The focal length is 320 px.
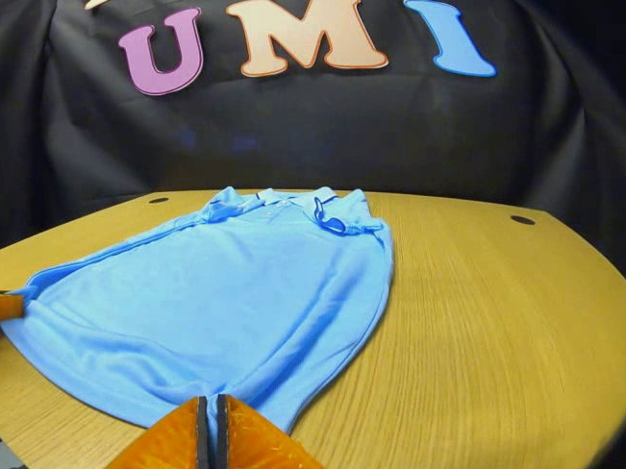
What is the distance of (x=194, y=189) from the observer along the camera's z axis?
32.05 inches

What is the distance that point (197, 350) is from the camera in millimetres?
183

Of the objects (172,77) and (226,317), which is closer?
(226,317)

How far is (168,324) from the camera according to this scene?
0.691 ft

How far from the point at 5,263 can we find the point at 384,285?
0.57 meters

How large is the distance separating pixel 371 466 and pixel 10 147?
3.739ft

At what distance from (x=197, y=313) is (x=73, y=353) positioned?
0.11 m

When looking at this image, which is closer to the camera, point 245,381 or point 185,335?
point 245,381

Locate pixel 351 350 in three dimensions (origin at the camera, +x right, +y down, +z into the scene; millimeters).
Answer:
(29, 83, 187)

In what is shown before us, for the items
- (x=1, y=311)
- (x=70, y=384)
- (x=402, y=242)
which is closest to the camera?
(x=70, y=384)

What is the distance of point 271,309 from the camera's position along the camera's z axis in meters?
0.24

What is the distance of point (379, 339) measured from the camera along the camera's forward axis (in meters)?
0.20

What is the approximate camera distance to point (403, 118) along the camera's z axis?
66.5cm

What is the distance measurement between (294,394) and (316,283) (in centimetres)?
14.1

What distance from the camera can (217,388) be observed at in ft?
0.48

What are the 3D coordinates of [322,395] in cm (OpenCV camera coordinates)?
(1.2, 10.0, 15.3)

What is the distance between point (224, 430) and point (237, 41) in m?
0.86

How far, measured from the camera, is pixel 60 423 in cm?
9.6

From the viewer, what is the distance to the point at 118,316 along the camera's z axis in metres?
0.21

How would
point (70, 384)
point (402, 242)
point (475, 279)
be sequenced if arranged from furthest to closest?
point (402, 242)
point (475, 279)
point (70, 384)

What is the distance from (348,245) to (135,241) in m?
0.28

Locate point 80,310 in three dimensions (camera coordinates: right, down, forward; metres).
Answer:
(-0.209, 0.077, 0.213)

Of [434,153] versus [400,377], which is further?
[434,153]
